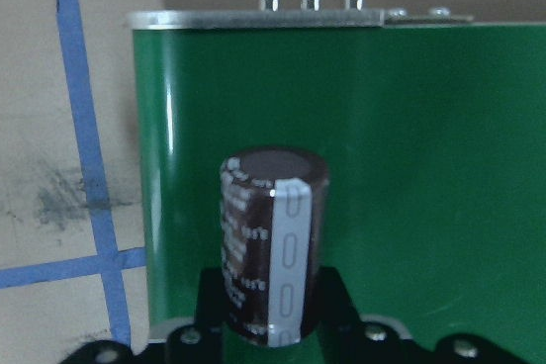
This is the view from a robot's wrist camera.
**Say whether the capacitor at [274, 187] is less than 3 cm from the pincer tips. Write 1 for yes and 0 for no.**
0

